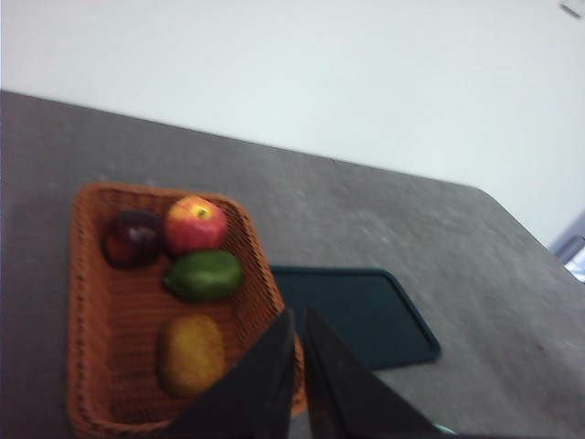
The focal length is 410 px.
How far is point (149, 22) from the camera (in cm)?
64.6
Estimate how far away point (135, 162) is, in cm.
63.0
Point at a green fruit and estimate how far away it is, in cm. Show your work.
Pixel: (203, 275)
Edge pixels: (163, 280), (243, 272)
Span in pixels = sqrt((243 - 163)^2 + (280 - 272)^2) = 80 px
True span ≈ 8.3 cm
Distance = focal length * true span / span in pixels = 410 * 8.3 / 80 = 42.5 cm
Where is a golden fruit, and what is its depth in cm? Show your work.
Pixel: (190, 355)
Edge pixels: (159, 355), (225, 355)
Span in pixels = 225 - 159 = 66 px
True span ≈ 5.6 cm
Distance = focal length * true span / span in pixels = 410 * 5.6 / 66 = 34.8 cm
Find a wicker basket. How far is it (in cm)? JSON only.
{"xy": [92, 303], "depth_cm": 36.1}
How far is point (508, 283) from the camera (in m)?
0.82
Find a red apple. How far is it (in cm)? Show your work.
Pixel: (194, 224)
Edge pixels: (164, 229), (227, 217)
Span in pixels = sqrt((227 - 164)^2 + (229 - 217)^2) = 64 px
True span ≈ 7.1 cm
Distance = focal length * true span / span in pixels = 410 * 7.1 / 64 = 45.5 cm
